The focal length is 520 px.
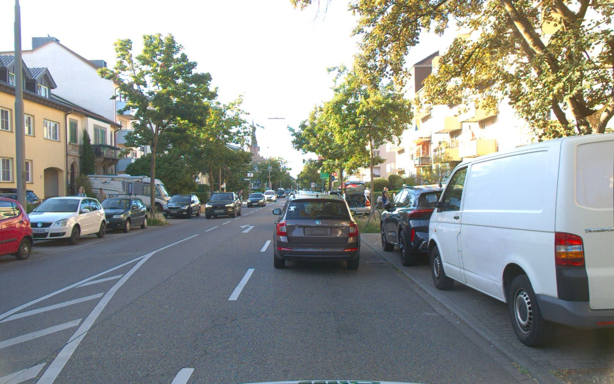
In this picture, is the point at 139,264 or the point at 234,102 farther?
the point at 234,102

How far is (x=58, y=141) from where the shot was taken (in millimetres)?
39683

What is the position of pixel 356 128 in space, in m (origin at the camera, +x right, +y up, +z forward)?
(1.83, 2.37, 21.33)

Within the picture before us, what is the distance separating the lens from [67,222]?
16320 millimetres

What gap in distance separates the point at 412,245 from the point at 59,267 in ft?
25.4

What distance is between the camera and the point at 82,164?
43.6 metres

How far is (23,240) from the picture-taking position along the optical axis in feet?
41.7

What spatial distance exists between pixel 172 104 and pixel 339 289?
18434 millimetres

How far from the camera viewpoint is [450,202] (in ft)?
25.9

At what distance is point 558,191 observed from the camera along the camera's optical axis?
465cm

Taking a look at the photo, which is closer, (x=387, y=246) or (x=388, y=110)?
(x=387, y=246)

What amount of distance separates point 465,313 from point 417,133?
52.0 metres

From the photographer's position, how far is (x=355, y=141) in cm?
2259

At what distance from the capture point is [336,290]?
8.44 metres

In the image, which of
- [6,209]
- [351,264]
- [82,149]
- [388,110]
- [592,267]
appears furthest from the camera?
[82,149]

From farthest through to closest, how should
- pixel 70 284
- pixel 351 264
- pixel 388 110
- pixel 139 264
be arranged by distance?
pixel 388 110
pixel 139 264
pixel 351 264
pixel 70 284

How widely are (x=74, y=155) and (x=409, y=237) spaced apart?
3841 centimetres

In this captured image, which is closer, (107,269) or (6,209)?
(107,269)

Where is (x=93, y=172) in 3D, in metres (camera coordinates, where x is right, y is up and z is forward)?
(-18.34, 1.30, 43.32)

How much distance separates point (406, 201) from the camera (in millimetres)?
11107

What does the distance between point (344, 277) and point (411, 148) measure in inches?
2113

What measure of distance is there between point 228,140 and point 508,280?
4251 cm

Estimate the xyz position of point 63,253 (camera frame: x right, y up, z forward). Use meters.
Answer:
(-6.99, -1.75, 14.54)
